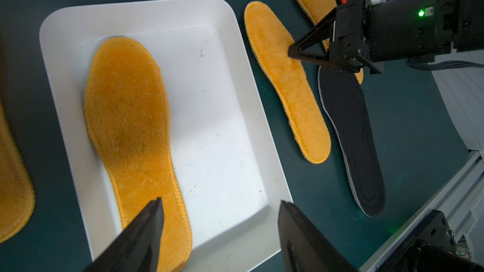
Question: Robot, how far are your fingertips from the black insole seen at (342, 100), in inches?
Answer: The fingertips are 11.0 in from the black insole seen at (342, 100).

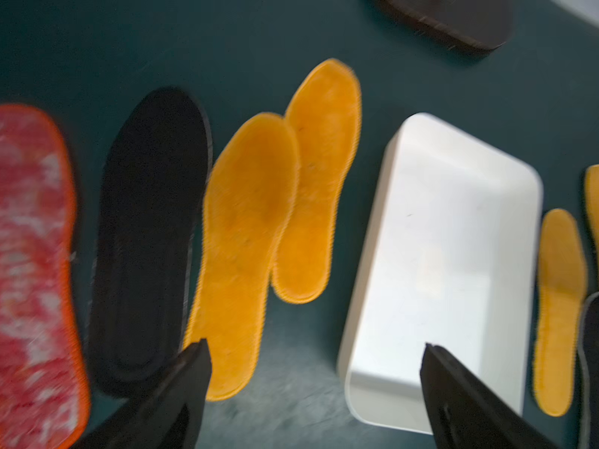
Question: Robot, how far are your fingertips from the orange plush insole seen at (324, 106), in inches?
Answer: The fingertips are 9.3 in from the orange plush insole seen at (324, 106).

